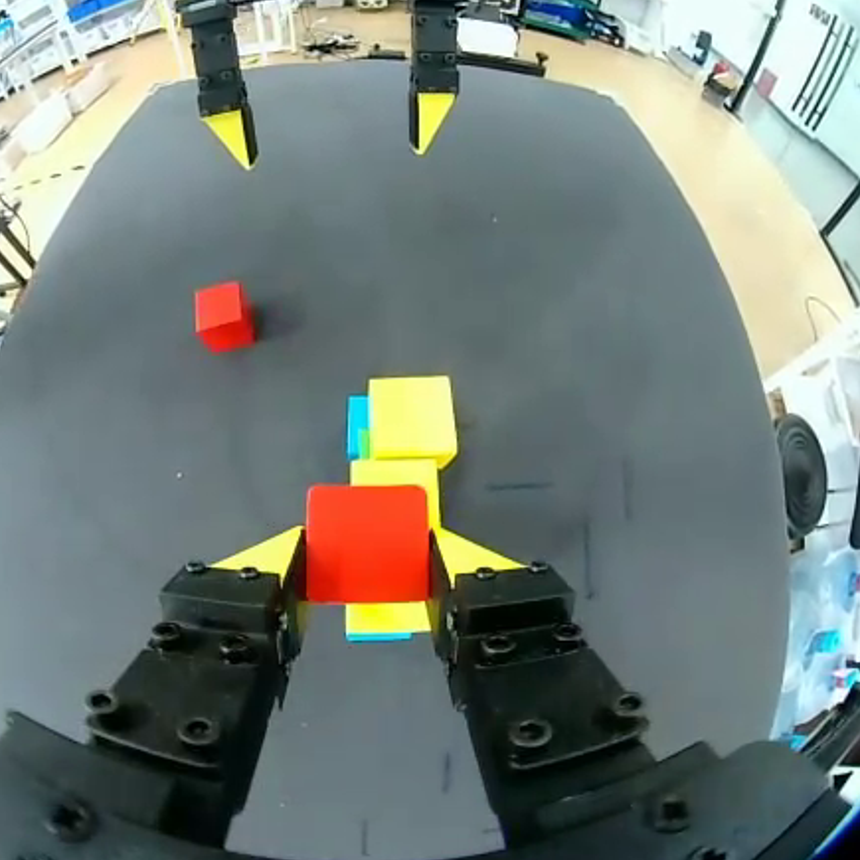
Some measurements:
[request] After spinning the image a half circle, would the red cube near (222, 315) lie left or right of centre?
[reply] right
[request] Would the claim 'the red cube near (222, 315) sits to the left of the yellow cube near (412, 410) from the camera's view' be accurate?
[reply] yes
[request] Sorting items by how far they are from the camera, closest first, does the red cube near (222, 315) come after the yellow cube near (412, 410)?
[reply] yes
[request] Of the red cube near (222, 315) and the yellow cube near (412, 410), is the red cube near (222, 315) the one that isn't nearer the camera?
[reply] yes
